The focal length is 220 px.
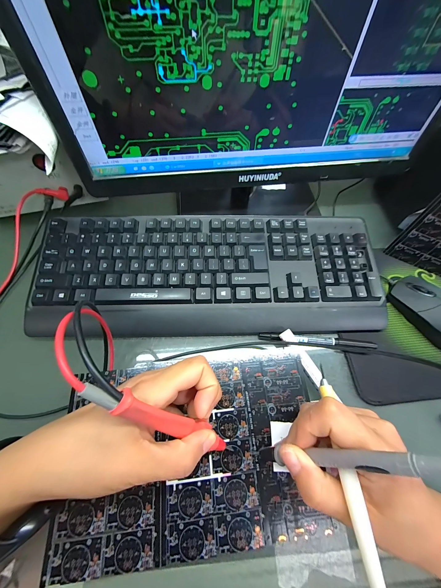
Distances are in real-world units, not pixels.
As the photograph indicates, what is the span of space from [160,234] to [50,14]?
189 mm

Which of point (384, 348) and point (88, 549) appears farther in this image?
point (384, 348)

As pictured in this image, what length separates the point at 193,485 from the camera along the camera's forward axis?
0.183 m

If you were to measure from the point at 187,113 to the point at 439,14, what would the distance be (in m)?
0.237

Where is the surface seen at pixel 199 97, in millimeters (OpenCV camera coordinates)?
(-21, -197, 220)

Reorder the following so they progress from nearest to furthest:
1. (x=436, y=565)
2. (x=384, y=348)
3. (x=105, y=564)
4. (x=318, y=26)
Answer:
1. (x=436, y=565)
2. (x=105, y=564)
3. (x=318, y=26)
4. (x=384, y=348)

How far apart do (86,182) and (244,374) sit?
0.293 meters

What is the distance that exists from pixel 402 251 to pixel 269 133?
10.07 inches

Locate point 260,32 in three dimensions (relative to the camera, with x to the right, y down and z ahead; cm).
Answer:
(3.4, -22.4, 18.9)

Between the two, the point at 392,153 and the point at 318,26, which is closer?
the point at 318,26

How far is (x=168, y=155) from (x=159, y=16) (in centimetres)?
10.3

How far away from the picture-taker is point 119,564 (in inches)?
6.34

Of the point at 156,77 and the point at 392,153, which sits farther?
the point at 392,153

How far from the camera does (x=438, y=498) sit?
6.35 inches

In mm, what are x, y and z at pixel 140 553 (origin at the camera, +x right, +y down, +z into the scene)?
(-60, 194, 164)

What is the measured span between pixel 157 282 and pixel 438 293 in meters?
0.351

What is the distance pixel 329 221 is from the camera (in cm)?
31.5

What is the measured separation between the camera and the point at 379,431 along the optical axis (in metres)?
0.143

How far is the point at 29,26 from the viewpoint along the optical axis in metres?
0.171

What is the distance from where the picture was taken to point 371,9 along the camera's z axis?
0.610 feet

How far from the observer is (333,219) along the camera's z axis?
0.315 meters

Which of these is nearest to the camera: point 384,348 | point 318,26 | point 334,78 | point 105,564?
point 105,564

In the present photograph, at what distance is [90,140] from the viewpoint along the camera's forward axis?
239 millimetres
